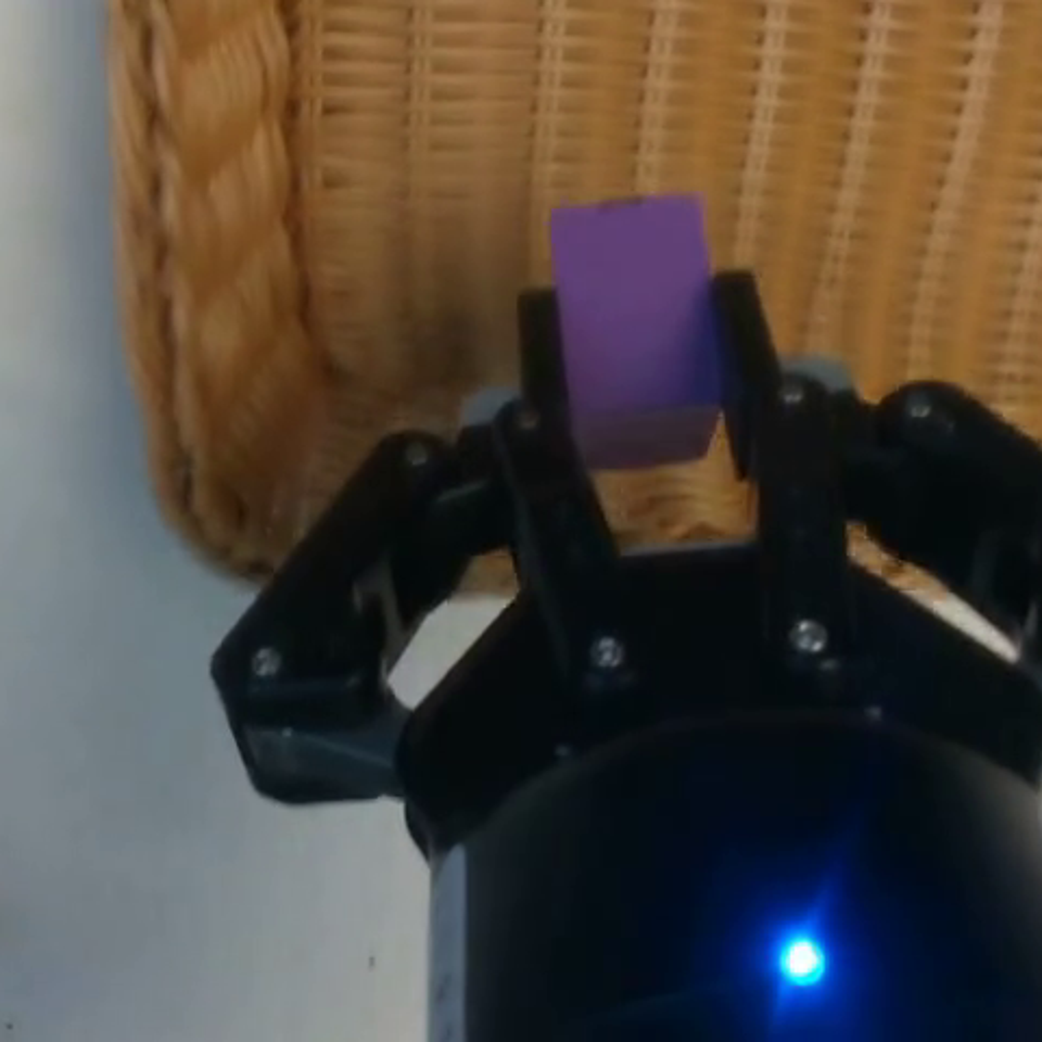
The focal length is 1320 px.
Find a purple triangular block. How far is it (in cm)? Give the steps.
Pixel: (632, 326)
Opposite edges: (621, 202), (656, 465)
Size in pixels = sqrt((656 - 621)**2 + (465 - 202)**2) = 265 px
Physical size ~ 4.4 cm
Distance = focal length * physical size / size in pixels = 1320 * 4.4 / 265 = 21.9 cm
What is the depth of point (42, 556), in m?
0.349
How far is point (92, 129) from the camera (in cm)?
30.9
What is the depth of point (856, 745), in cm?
12.0
